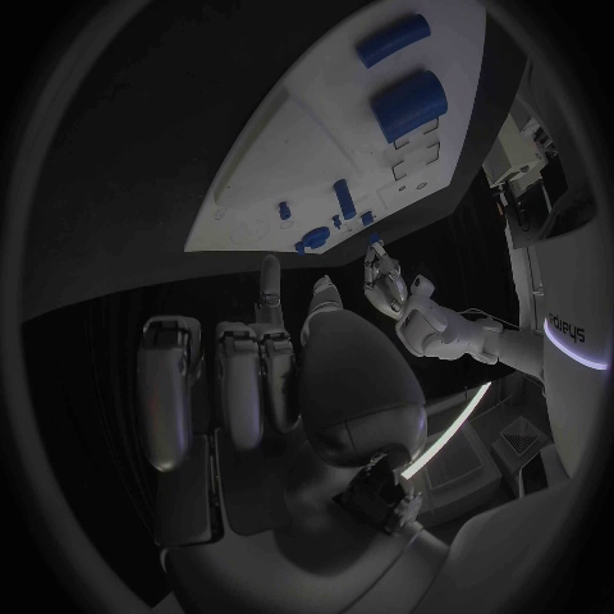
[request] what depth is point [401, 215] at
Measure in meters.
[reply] about 0.405 m
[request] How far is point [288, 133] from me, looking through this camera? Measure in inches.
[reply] about 4.2 in
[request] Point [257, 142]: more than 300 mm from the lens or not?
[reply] nope
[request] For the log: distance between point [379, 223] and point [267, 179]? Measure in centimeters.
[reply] about 37.6 cm
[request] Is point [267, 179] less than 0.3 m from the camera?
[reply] yep
